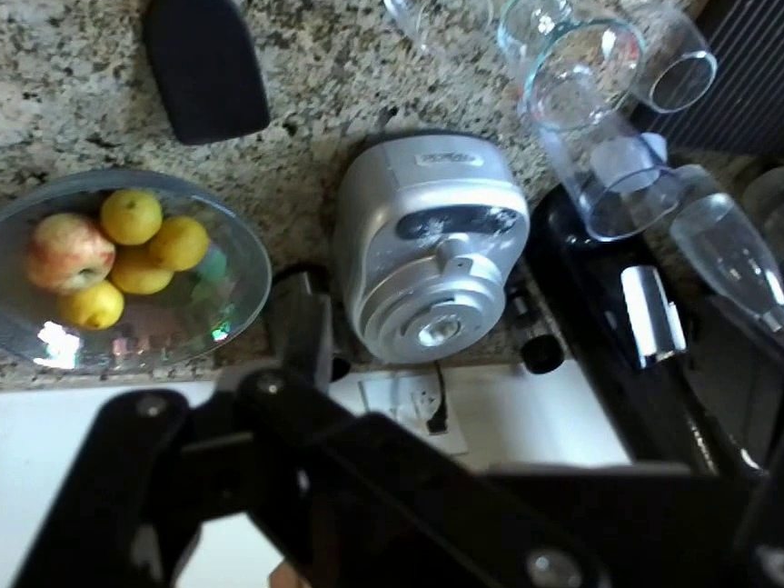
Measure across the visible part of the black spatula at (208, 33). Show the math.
Real size ≈ 8.9 cm
Endpoints: (147, 51), (243, 23)
Size in the image = √((243 − 147)² + (51 − 23)²) = 100 px
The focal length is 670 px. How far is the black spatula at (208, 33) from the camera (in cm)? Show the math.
Depth = focal length × real size / size in the image = 670 × 8.9 / 100 = 59.6 cm
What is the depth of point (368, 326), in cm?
75.8
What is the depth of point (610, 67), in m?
0.73
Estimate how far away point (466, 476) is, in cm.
8.7
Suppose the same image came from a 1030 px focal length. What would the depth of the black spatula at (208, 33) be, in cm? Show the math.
Depth = focal length × real size / size in the image = 1030 × 8.9 / 100 = 91.7 cm
